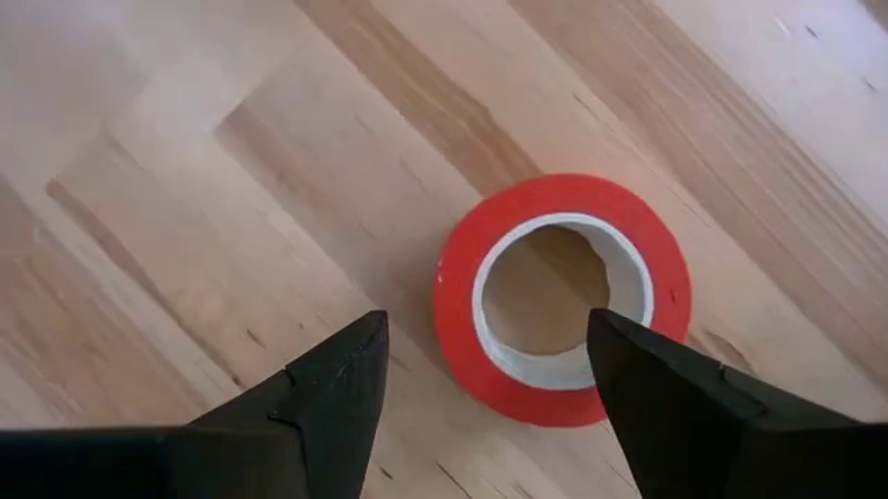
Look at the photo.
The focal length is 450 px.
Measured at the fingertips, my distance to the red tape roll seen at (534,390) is 18 mm.
